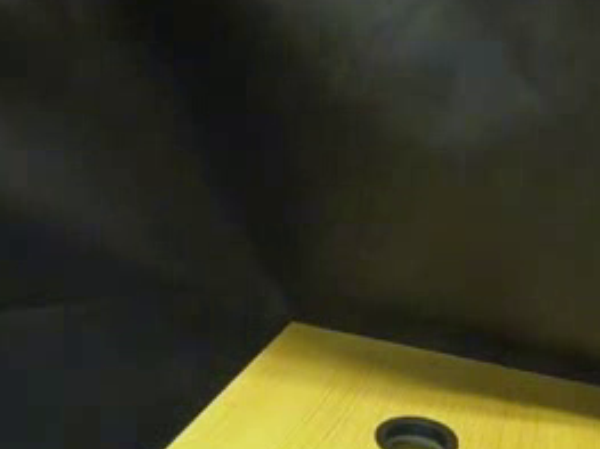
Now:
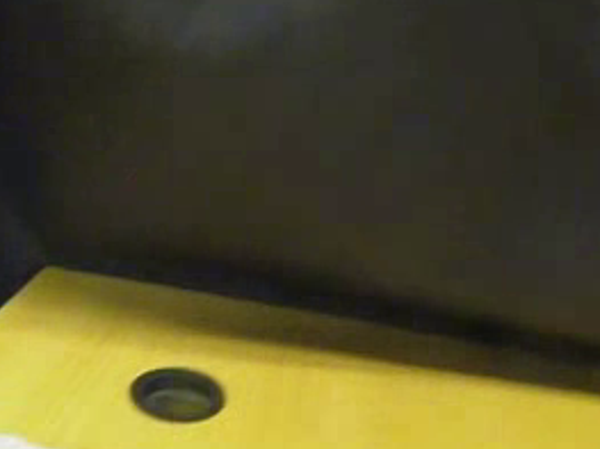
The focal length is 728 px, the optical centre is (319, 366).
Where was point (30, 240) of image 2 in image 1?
[280, 298]
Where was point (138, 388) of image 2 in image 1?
[380, 433]
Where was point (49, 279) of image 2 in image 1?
[296, 333]
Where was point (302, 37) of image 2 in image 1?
[536, 129]
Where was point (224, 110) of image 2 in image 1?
[468, 192]
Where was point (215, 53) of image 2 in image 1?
[461, 142]
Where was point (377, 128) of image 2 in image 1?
out of view
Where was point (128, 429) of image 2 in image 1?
out of view
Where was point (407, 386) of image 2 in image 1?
out of view
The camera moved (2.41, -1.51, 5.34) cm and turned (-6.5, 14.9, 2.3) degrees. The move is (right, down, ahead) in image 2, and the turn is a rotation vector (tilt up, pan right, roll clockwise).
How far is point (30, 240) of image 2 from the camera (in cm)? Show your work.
In image 1: (280, 298)
Lens distortion: too large to triangulate
Depth ≈ 44.8 cm
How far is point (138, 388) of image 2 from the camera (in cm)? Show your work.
In image 1: (380, 433)
Lens distortion: too large to triangulate
Depth ≈ 43.2 cm
